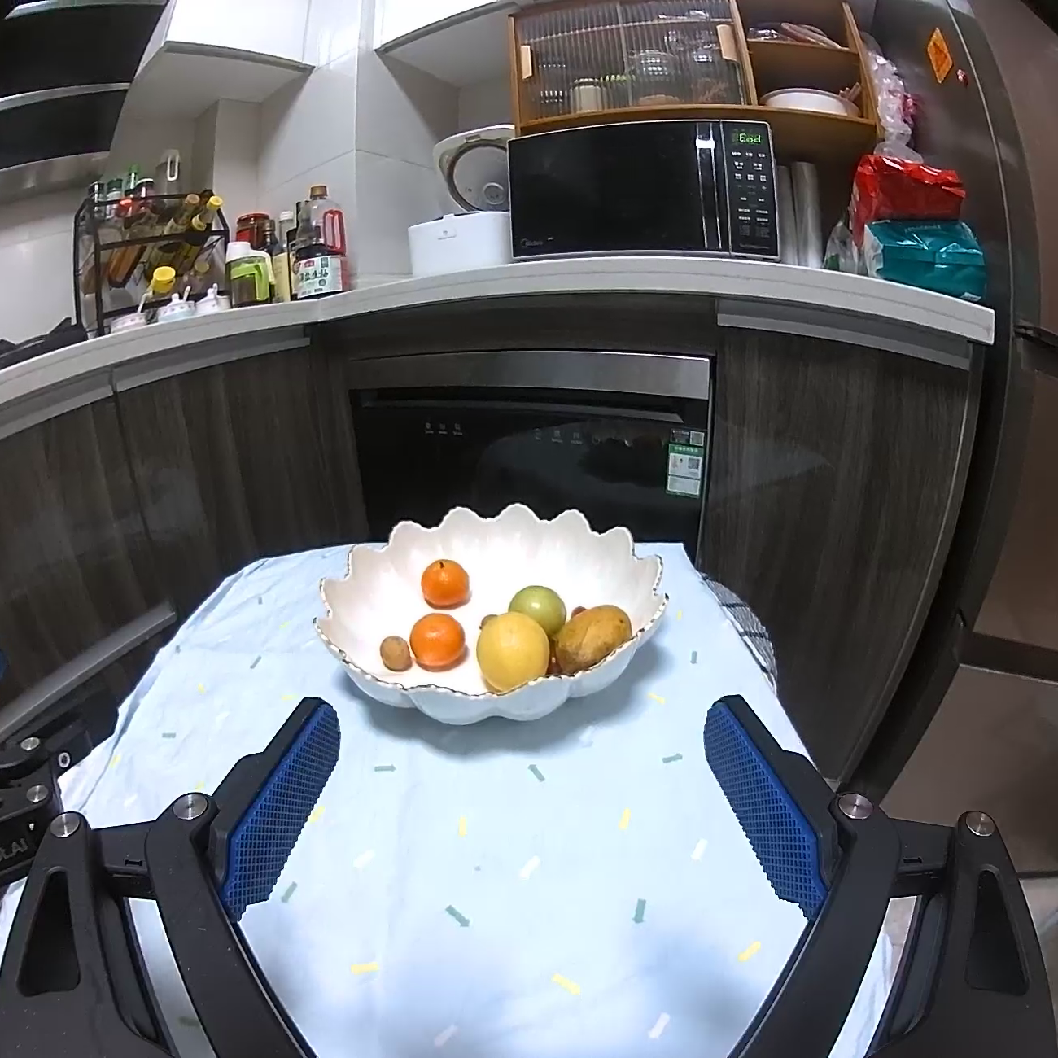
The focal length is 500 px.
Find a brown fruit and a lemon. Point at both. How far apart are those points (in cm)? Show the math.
Brown fruit: pixel (596, 630), depth ≈ 36.5 cm
Lemon: pixel (511, 644), depth ≈ 35.2 cm
Offset in the image plane ≈ 6.3 cm
Depth offset = 36.5 - 35.2 = 1.3 cm
Straight-line distance = √(offset in the image plane² + depth offset²) = √(6.3² + 1.3²) = 6.4 cm
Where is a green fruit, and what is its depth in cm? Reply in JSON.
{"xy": [543, 604], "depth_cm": 40.2}
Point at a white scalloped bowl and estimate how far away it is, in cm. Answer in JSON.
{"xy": [506, 553], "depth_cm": 52.0}
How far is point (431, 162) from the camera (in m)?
0.933
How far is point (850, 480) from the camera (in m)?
0.493
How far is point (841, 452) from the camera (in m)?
0.486
